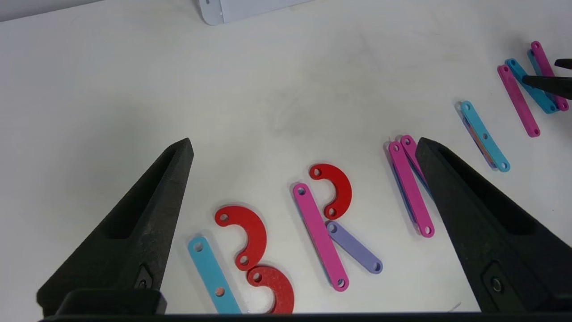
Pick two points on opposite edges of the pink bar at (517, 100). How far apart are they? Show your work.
Actual size ≈ 12.6 cm
Edge pixels: (501, 65), (535, 136)
Size in pixels = sqrt((535 - 501)^2 + (136 - 65)^2) = 79 px
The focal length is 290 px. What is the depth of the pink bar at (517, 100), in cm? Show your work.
Distance = focal length * actual size / size in pixels = 290 * 12.6 / 79 = 46.3 cm
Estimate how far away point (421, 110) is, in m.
0.416
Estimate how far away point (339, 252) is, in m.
0.343
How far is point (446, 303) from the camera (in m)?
0.363
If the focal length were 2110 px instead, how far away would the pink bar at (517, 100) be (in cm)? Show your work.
Distance = focal length * actual size / size in pixels = 2110 * 12.6 / 79 = 336.5 cm
